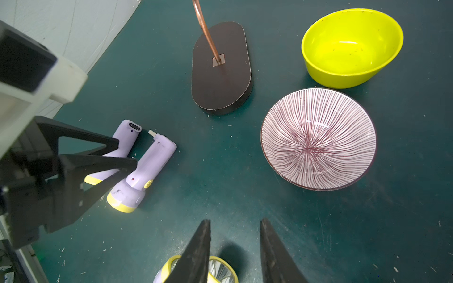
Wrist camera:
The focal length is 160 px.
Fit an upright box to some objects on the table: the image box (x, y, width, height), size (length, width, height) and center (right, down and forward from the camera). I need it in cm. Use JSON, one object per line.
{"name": "striped bowl", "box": [261, 88, 116, 103], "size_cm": [12.1, 11.2, 5.4], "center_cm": [11.0, -0.3, 20.2]}

